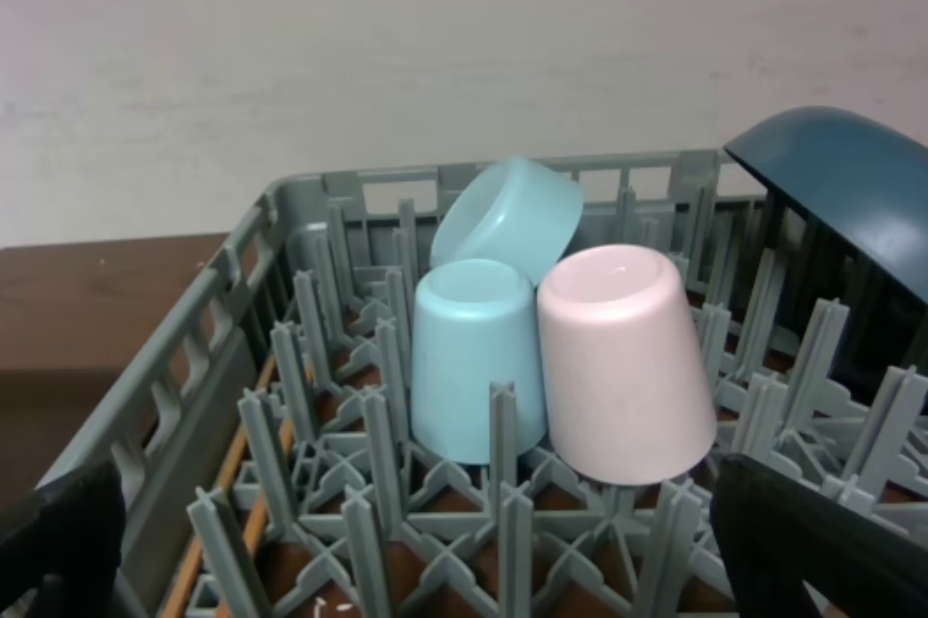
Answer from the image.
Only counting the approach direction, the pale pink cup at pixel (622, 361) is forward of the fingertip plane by 11.7cm.
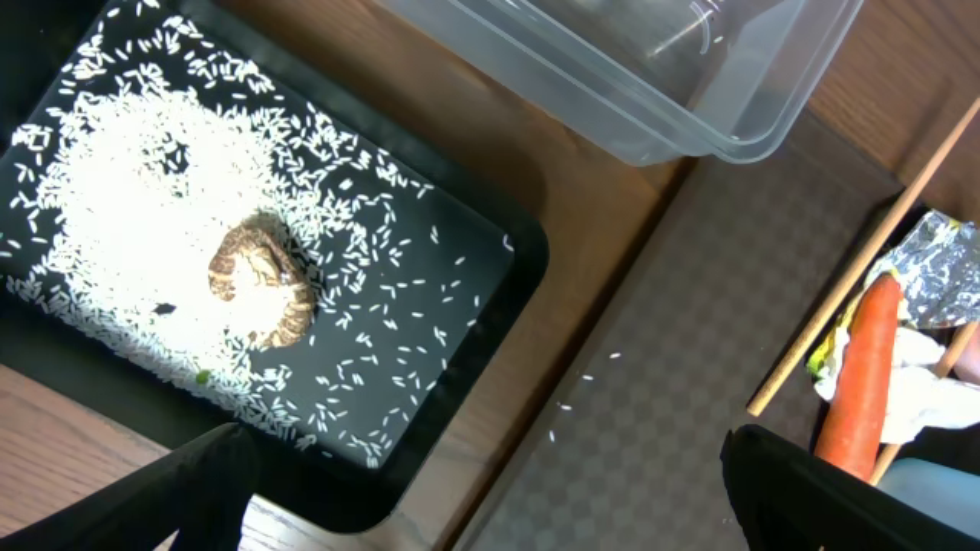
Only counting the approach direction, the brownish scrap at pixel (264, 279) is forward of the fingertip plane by 14.9cm.
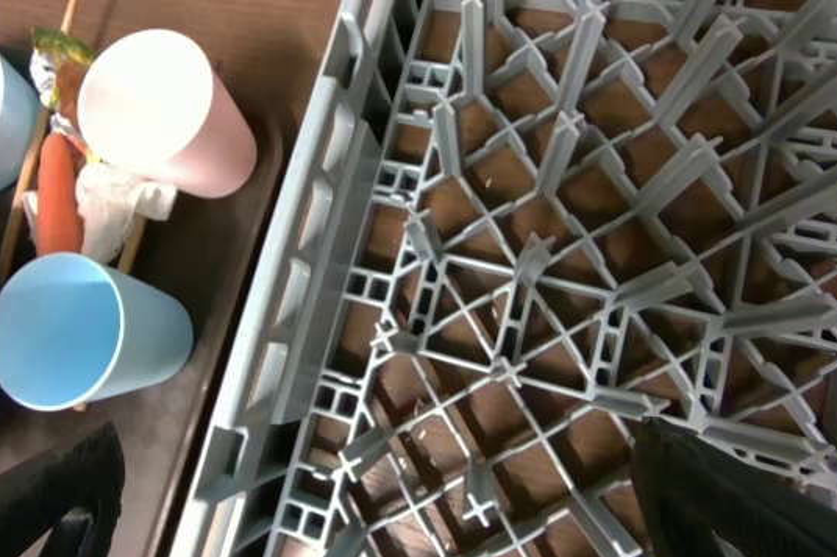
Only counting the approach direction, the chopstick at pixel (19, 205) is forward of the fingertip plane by 26.2cm.
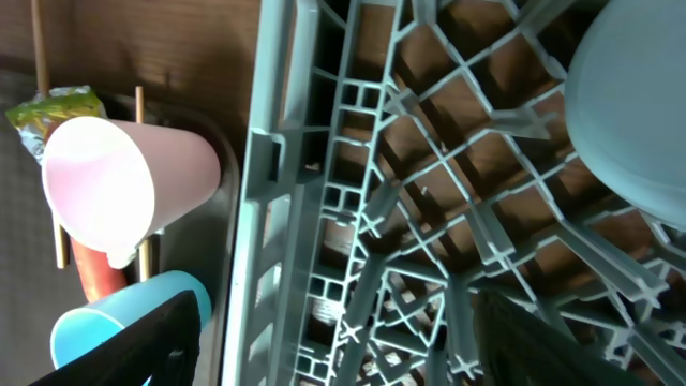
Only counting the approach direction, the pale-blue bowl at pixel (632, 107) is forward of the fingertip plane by 5.8cm.
